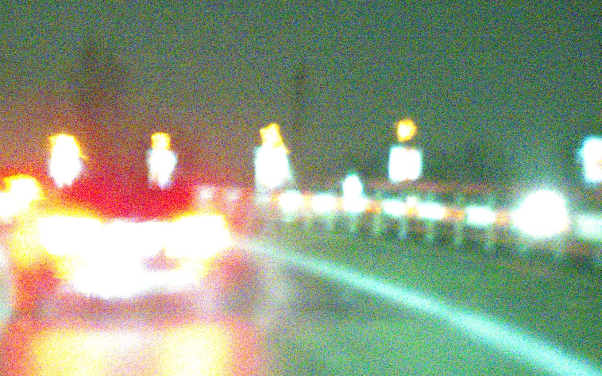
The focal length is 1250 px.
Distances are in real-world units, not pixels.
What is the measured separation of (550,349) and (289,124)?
22901mm

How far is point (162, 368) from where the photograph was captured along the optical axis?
8987mm

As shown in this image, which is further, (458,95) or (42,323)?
(458,95)

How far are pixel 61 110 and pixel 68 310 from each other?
35638mm

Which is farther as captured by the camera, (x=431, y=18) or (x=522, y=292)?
(x=431, y=18)

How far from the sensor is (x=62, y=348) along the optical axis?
9906 millimetres

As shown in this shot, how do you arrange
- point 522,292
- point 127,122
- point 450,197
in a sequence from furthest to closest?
point 127,122 > point 450,197 > point 522,292

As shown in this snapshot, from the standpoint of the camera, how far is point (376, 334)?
10862 mm

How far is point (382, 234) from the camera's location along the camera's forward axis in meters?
25.2

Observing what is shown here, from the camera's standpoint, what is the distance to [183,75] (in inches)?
1558

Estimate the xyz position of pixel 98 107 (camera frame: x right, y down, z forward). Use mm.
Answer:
(-7544, -2987, 46574)

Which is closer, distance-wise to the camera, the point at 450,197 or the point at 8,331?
the point at 8,331

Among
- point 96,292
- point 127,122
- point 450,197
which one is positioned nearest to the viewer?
point 96,292

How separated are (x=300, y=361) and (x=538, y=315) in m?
3.89

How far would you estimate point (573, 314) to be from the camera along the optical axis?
40.6 feet

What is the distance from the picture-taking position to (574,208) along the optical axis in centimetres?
1769

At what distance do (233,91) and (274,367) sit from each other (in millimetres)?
23588

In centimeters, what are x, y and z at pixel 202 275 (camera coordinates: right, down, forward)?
(-93, 82, 1179)

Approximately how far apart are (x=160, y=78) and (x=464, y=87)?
54.3 ft

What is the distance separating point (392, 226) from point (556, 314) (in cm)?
1282

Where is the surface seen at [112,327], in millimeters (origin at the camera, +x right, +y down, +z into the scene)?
(-1727, 1275, 11492)

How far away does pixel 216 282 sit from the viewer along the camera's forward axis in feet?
38.7

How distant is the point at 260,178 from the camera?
1279 inches
